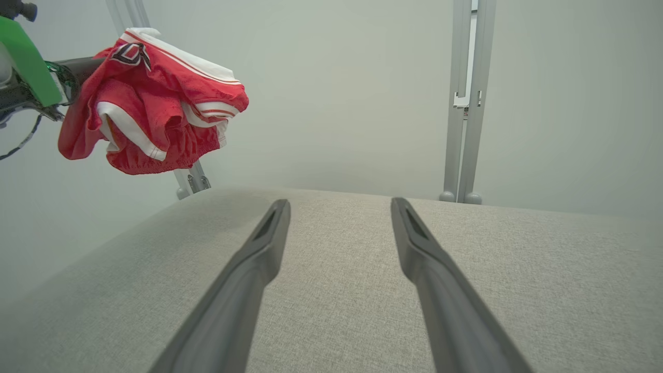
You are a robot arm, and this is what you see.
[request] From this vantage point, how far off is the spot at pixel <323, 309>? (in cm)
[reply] Approximately 26.5 centimeters.
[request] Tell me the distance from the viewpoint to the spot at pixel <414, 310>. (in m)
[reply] 0.249 meters, roughly.
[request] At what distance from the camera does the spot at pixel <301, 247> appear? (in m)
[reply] Roughly 0.357 meters.
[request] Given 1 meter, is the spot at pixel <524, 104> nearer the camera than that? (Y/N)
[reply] Y.
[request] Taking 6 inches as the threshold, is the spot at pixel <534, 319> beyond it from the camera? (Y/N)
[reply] Y.
